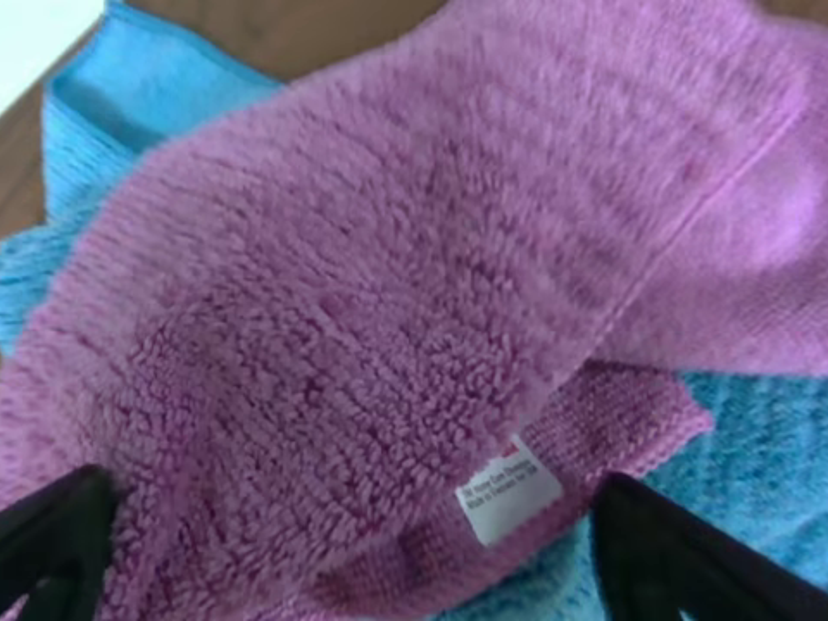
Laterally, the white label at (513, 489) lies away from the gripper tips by one inch right.
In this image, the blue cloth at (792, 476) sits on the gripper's right.
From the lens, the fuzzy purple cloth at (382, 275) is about four inches away.
